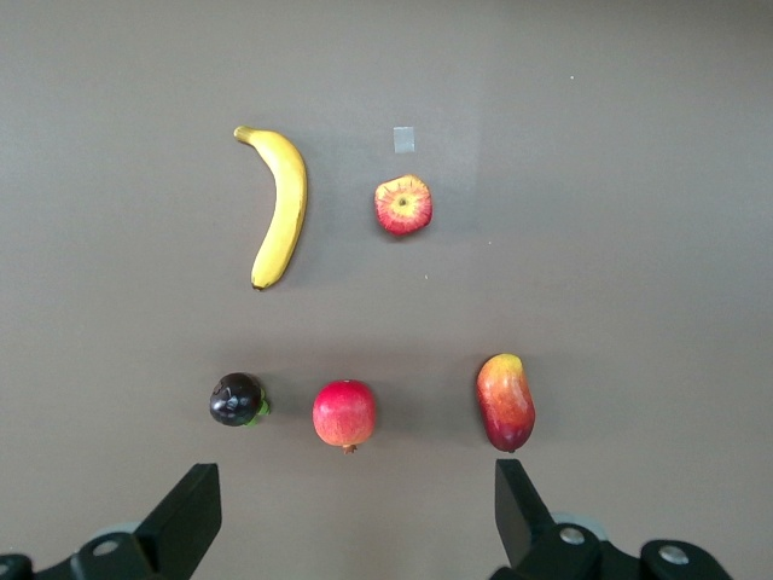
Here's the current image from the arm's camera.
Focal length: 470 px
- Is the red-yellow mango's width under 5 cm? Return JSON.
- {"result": false}
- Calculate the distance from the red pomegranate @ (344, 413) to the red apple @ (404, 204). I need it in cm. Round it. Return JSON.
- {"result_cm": 24}
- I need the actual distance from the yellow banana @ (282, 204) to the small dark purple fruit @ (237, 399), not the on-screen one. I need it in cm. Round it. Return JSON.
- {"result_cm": 23}
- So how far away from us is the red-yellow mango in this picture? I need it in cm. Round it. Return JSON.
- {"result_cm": 55}
